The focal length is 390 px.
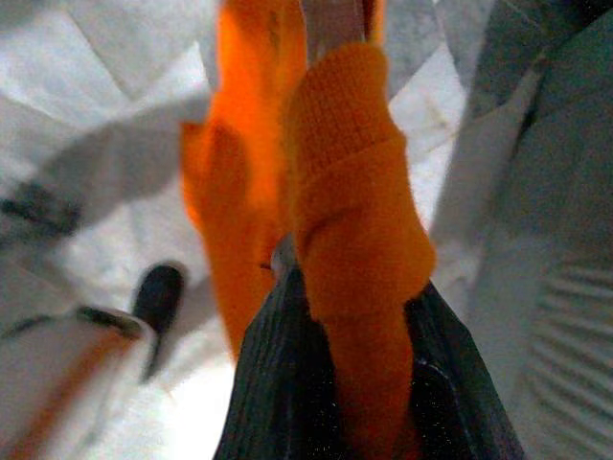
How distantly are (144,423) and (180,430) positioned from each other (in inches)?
2.33

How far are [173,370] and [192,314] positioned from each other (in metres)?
0.095

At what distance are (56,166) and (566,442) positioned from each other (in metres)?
0.756

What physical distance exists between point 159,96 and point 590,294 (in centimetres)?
65.1

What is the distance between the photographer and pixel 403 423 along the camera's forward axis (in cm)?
6.0

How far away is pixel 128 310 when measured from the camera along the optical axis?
0.613 meters

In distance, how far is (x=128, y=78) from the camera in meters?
0.609

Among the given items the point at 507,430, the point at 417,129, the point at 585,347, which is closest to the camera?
the point at 507,430

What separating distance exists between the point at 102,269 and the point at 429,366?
642 millimetres

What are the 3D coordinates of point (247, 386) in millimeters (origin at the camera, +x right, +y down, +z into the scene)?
(-9, 26, 61)

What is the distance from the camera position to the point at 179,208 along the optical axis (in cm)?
62.7

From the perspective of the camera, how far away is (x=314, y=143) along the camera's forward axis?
0.061 metres

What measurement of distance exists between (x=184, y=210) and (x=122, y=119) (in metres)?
0.170

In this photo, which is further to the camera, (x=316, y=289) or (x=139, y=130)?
(x=139, y=130)

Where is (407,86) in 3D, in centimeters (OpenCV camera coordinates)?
(18.5, -25.2, 70.7)

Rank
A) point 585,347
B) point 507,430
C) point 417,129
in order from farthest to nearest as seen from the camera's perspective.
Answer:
point 417,129 > point 585,347 > point 507,430

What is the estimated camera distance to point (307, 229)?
0.202 feet

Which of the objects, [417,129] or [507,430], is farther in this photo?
[417,129]

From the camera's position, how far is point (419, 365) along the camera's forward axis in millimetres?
60

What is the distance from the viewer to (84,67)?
1.953ft

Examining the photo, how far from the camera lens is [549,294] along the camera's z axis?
497 millimetres

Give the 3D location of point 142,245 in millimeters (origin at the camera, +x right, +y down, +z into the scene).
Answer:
(-261, 33, 617)

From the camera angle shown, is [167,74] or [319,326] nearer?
[319,326]
